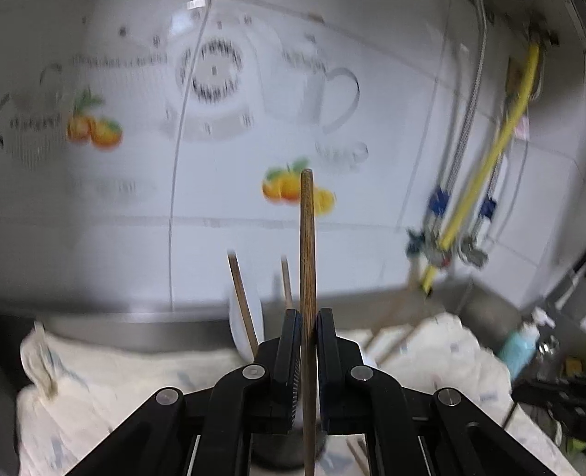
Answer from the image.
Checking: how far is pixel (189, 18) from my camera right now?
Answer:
Maybe 20.6 centimetres.
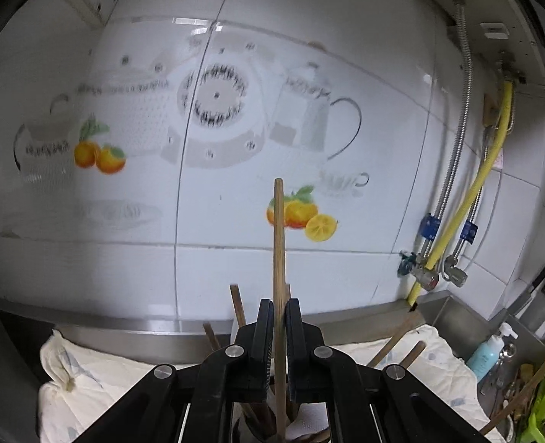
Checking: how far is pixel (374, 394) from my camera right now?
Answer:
Maybe 5.8 centimetres.
